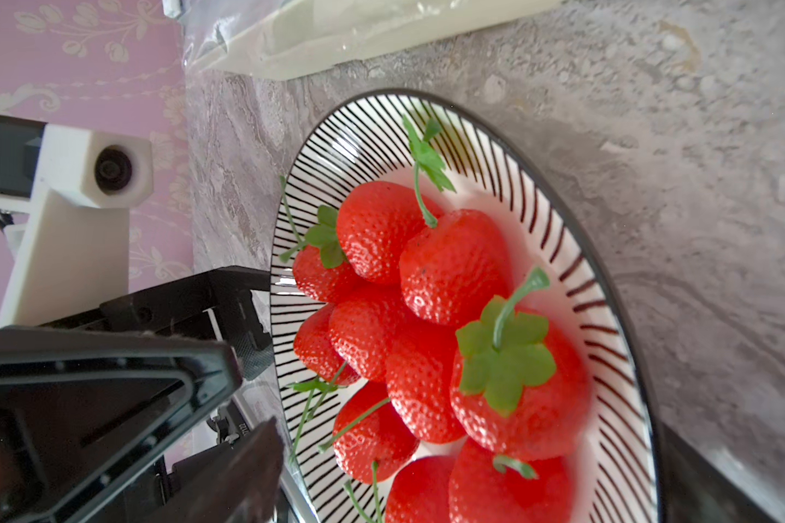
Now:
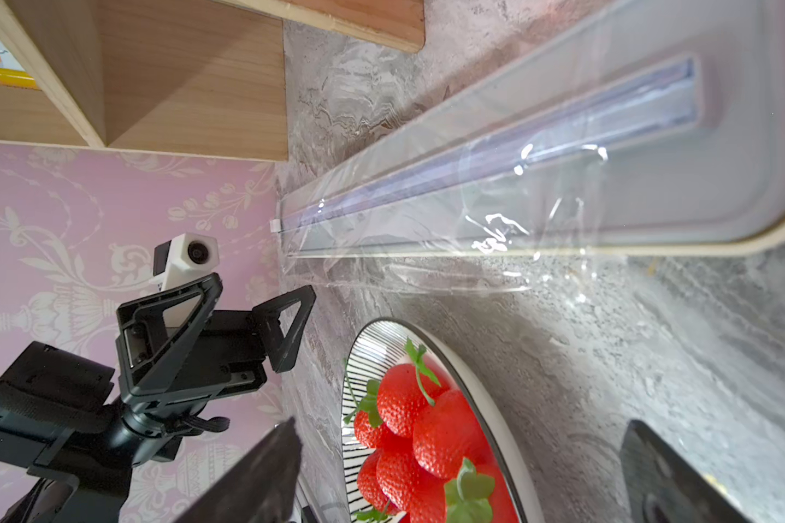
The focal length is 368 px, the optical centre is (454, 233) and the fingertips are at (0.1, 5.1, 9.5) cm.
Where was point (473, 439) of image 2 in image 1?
[499, 265]
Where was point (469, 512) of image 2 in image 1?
[511, 364]
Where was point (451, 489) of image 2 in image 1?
[472, 335]
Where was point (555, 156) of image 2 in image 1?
out of view
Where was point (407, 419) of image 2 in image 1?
[386, 253]
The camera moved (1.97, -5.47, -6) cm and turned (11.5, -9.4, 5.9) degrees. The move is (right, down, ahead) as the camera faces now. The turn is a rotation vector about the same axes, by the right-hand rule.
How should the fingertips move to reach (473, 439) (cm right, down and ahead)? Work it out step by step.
In image 1: (499, 265)
Lens distortion: small, but non-square pixels can throw off triangulation
Depth by eye ≈ 17.6 cm
Right of the camera ≈ 0.9 cm
Down from the camera ≈ 9.2 cm
From the fingertips = (right, down, depth) - fingertips = (0.9, 9.2, 17.6) - (0.1, 5.1, 9.5) = (0.8, 4.1, 8.1) cm
Is that point where the fingertips would close? no
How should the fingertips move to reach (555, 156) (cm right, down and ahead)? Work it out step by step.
In image 1: out of view, so can't triangulate
Depth by eye ≈ 8.7 cm
Right of the camera = (x - centre x) * depth / focal length = (555 - 454) * 8.7 / 368 = 2.4 cm
Down from the camera = (y - centre y) * depth / focal length = (156 - 233) * 8.7 / 368 = -1.8 cm
From the fingertips = (right, down, depth) - fingertips = (2.4, -1.8, 8.7) - (0.1, 5.1, 9.5) = (2.3, -6.9, -0.8) cm
Is that point where the fingertips would close? no
